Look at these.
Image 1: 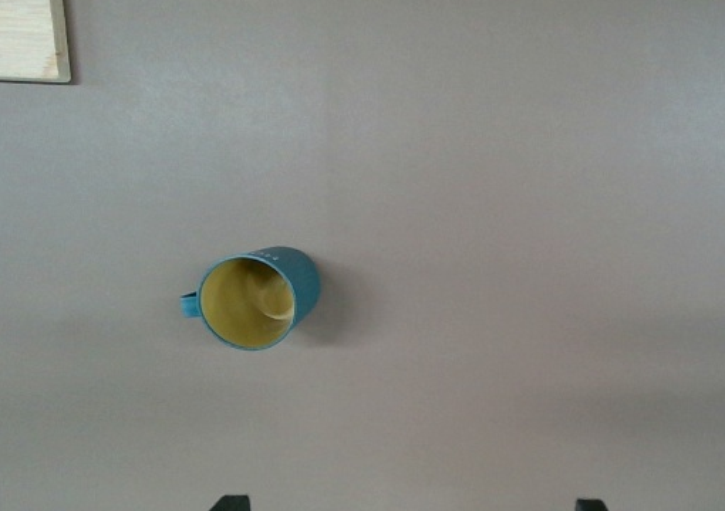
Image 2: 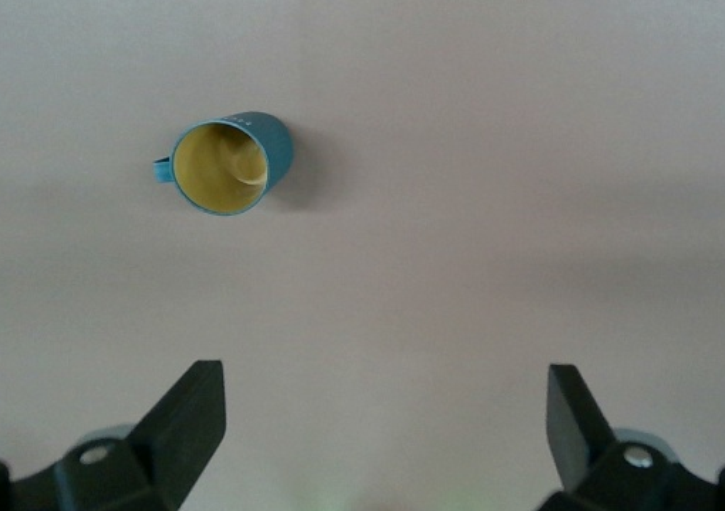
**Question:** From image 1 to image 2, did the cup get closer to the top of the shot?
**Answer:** yes

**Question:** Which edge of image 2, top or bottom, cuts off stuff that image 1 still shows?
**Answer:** top

